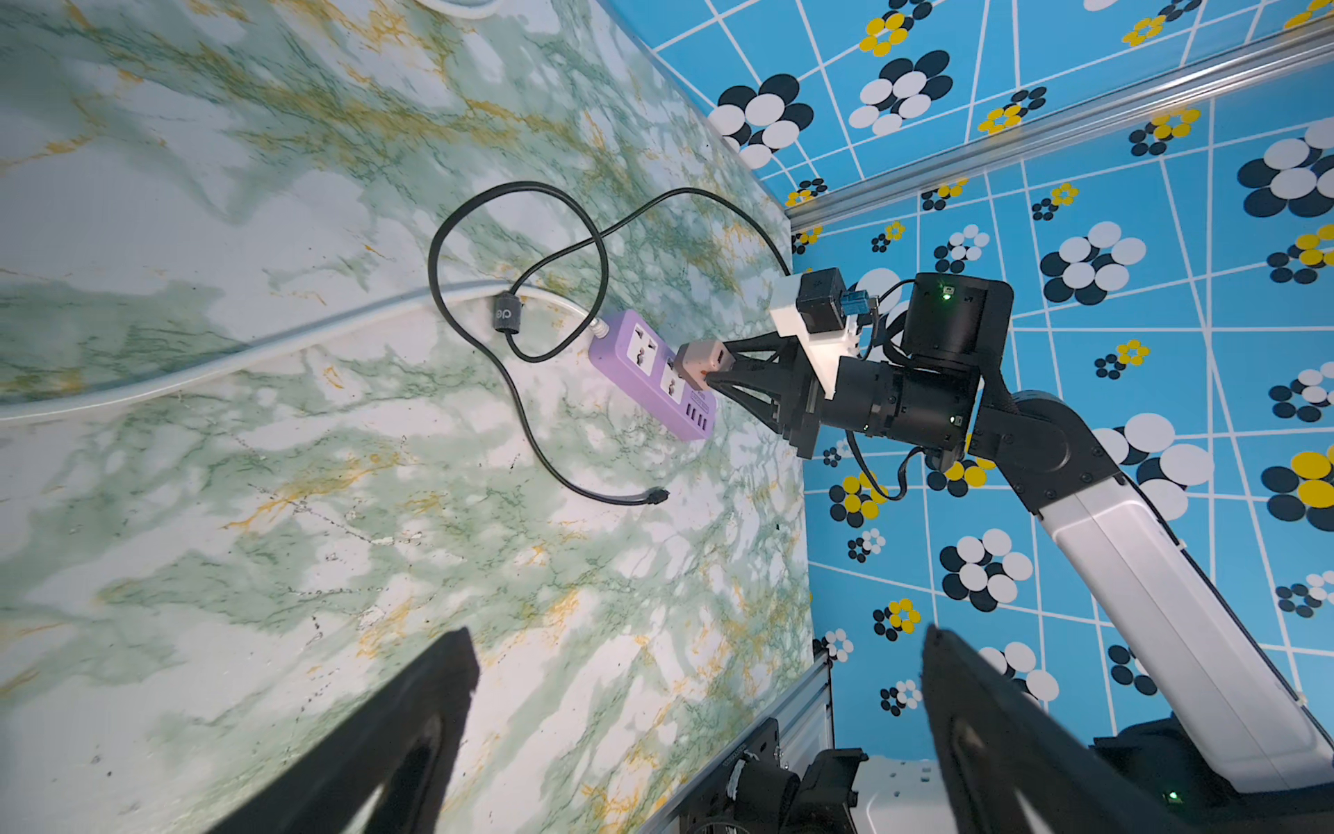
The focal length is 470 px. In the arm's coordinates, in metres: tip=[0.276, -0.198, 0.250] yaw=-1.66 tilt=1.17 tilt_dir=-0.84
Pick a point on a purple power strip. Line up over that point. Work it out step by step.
Purple power strip: pixel (632, 354)
Spot straight below the gripper: (264, 587)
Offset right in the picture ≈ 0.205 m
Offset up in the picture ≈ 0.159 m
Picture right, in the arm's axes = (cos(yaw), sin(yaw)) = (cos(-1.66), sin(-1.66)) = (-0.089, -0.996)
Picture up, in the arm's axes = (-sin(yaw), cos(yaw)) = (0.996, -0.089)
Move = offset right * picture right + offset up * picture up = 0.205 * (-0.089, -0.996) + 0.159 * (0.996, -0.089) = (0.140, -0.218) m
Goal = tip + move = (0.276, -0.198) + (0.140, -0.218) = (0.416, -0.416) m
Length of the move = sqrt(0.140^2 + (-0.218)^2) = 0.259 m
Lined up before the move (within 0.02 m)? 0.259 >= 0.02, so no
